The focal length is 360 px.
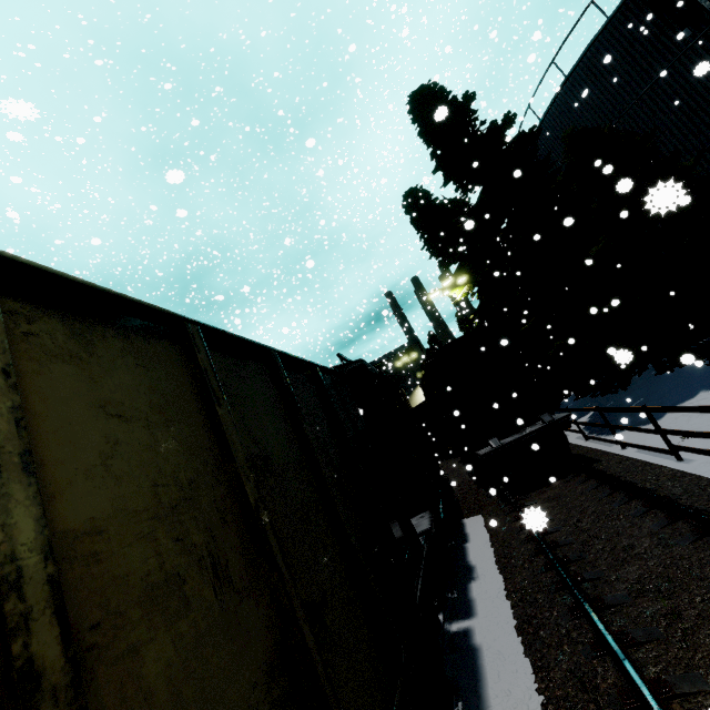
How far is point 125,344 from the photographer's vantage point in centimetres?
182

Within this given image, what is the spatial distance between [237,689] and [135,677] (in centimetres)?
50

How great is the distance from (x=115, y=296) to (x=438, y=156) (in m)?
18.0

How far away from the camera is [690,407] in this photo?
6742 mm

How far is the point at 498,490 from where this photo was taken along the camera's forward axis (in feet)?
37.3

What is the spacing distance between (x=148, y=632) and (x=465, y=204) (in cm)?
3165

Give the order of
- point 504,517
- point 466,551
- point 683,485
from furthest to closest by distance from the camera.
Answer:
point 504,517
point 466,551
point 683,485

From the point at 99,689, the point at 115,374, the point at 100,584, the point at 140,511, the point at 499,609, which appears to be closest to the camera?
the point at 99,689

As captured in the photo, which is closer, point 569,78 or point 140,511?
point 140,511

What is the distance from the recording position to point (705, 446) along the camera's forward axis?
7.92m

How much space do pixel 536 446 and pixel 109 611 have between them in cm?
467

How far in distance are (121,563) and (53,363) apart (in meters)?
0.81

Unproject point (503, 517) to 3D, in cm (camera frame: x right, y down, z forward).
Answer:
(389, 427, 932)

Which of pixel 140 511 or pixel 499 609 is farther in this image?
pixel 499 609

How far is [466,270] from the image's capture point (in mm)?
20688

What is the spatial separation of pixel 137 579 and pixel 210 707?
55cm

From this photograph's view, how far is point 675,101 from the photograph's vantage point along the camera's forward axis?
12523mm

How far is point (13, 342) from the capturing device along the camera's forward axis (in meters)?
1.31

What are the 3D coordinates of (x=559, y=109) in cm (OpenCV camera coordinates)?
(925, -1111, 1605)

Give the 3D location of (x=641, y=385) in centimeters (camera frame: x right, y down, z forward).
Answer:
(1162, 124, 1438)

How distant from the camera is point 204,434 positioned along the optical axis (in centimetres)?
203

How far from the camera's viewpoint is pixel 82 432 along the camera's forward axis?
1.38 metres

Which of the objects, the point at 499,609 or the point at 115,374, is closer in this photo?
the point at 115,374
